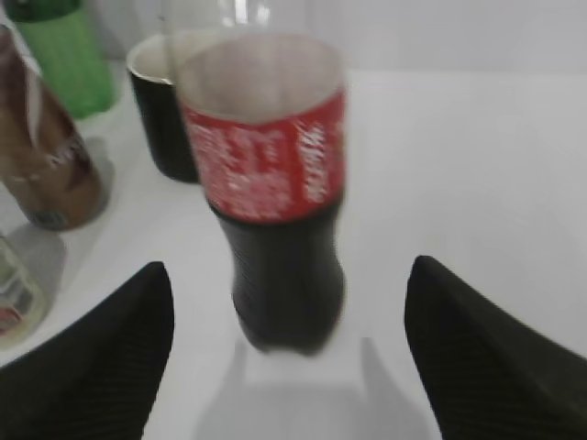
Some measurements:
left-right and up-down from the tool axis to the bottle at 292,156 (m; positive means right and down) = (0.001, -0.029)
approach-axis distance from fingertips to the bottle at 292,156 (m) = 0.034
